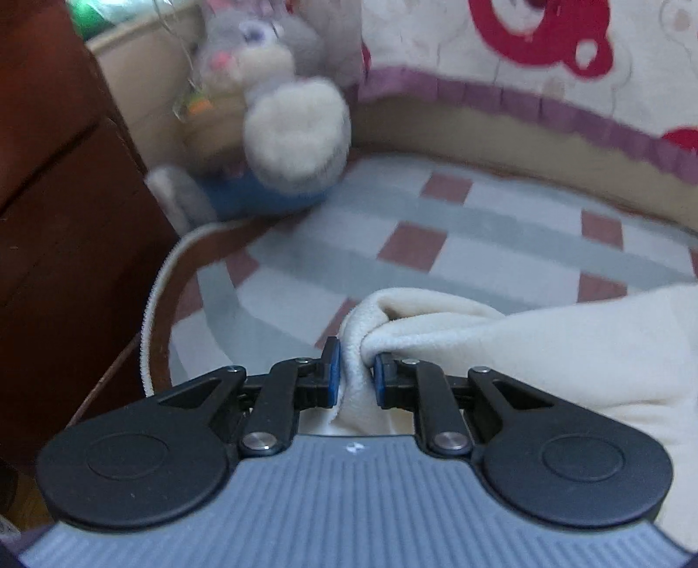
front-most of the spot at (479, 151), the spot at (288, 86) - the spot at (288, 86)
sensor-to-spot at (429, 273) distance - 35.2 cm
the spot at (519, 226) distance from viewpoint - 37.5 cm
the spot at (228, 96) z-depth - 29.4 cm
